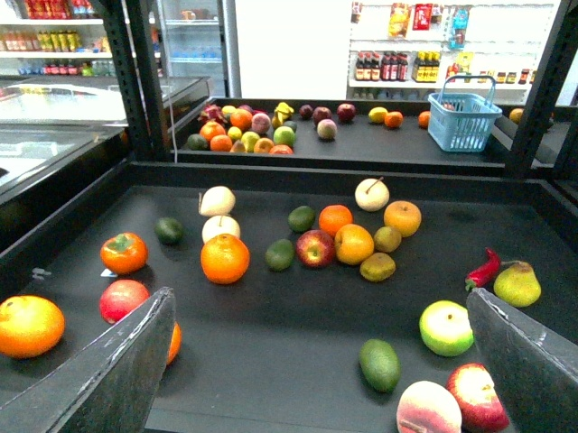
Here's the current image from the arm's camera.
camera range to the shelf at (272, 362): 579 mm.
farther item, the spot at (176, 370) vs the spot at (428, 134): The spot at (428, 134).
the spot at (493, 120) camera distance: 1245 mm.
the spot at (219, 385) depth: 545 mm.
